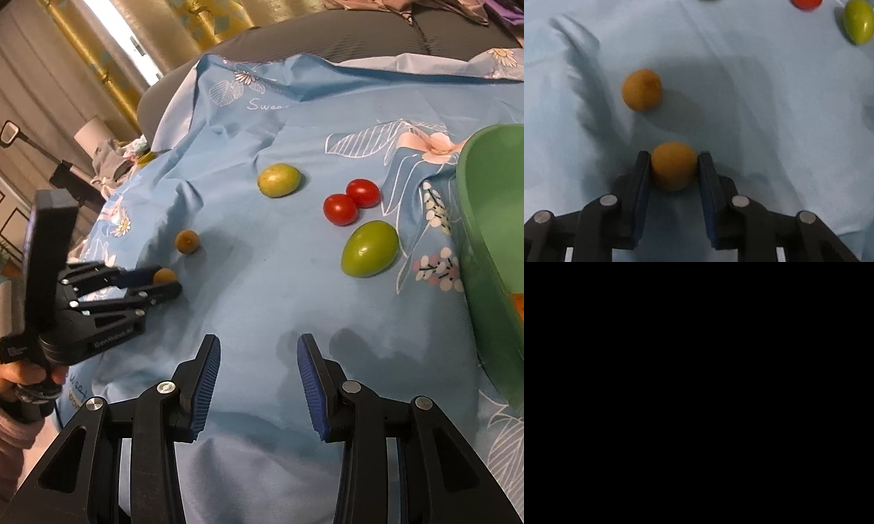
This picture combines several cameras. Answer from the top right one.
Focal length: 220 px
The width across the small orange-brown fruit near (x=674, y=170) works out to 2 centimetres.
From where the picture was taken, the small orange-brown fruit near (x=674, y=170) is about 11 centimetres away.
